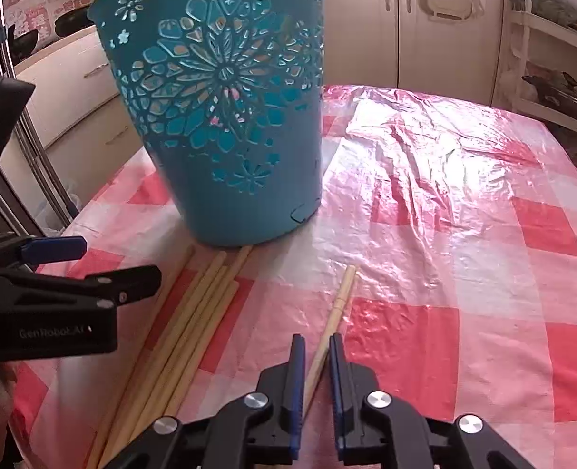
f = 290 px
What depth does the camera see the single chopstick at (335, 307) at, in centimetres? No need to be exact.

13 cm

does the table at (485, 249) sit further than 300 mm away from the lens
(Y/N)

N

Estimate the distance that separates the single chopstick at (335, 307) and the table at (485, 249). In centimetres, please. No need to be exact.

9 cm

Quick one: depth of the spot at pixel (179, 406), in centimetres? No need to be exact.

11 cm

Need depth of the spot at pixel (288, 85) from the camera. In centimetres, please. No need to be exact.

12 cm

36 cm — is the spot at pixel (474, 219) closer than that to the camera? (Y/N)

Y

